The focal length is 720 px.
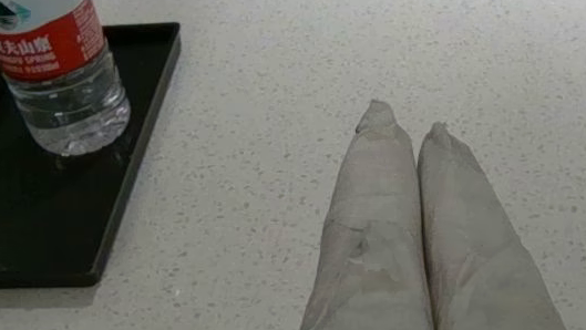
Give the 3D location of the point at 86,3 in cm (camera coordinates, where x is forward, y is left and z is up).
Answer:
(42.4, 11.8, 9.2)

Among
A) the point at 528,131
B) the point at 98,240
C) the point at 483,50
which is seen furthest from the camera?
the point at 483,50

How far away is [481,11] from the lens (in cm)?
54.3

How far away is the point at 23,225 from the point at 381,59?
0.261 metres

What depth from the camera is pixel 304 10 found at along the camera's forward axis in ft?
1.879

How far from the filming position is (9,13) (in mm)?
397

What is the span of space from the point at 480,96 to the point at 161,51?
0.239 meters

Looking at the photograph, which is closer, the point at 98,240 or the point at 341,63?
the point at 98,240

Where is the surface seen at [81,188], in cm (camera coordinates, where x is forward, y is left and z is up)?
(44.2, 12.8, -1.5)

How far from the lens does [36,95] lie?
43.2cm

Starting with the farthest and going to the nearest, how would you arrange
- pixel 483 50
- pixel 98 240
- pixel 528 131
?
1. pixel 483 50
2. pixel 528 131
3. pixel 98 240

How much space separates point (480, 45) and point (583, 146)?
0.124 m

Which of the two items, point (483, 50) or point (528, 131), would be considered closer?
point (528, 131)

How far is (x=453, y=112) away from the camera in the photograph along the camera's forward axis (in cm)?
45.6

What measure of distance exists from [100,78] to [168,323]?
16.5 cm

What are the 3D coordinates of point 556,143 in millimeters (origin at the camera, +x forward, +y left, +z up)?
(422, -161, 13)

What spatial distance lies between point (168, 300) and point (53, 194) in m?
0.118

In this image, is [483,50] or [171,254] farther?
[483,50]

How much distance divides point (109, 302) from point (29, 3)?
0.543 feet

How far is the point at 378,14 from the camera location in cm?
55.4

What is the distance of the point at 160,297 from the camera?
1.230 feet

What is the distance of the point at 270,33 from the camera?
0.553 metres

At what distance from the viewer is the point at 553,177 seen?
0.400m
